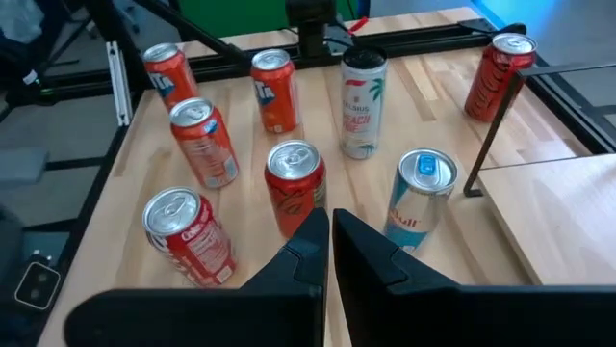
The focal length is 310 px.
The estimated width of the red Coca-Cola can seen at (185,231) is 2 in.
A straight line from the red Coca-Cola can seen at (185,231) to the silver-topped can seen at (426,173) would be 9 in long.
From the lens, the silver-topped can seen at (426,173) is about 11 in away.
